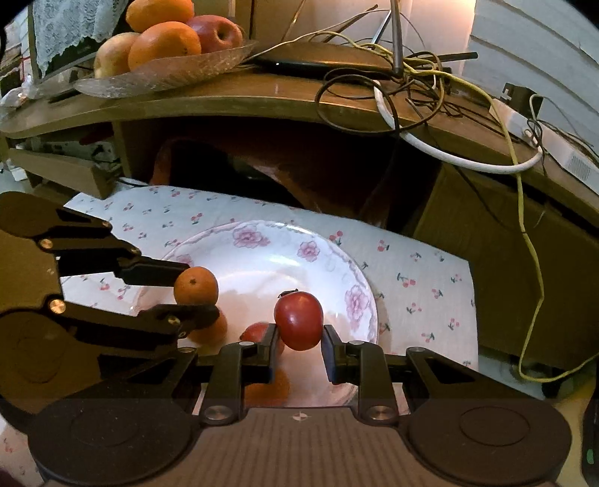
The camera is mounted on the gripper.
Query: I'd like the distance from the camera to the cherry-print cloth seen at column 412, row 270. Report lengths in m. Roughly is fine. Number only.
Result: 0.25
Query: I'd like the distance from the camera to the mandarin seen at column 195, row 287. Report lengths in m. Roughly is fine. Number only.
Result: 0.16
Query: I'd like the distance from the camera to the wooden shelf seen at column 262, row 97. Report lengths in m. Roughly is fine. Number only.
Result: 0.21
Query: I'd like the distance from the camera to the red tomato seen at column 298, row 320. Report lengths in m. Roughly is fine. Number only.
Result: 0.14
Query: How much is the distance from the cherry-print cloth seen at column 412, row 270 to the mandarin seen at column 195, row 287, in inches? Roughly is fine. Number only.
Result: 8
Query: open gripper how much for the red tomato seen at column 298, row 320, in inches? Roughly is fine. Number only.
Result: 1
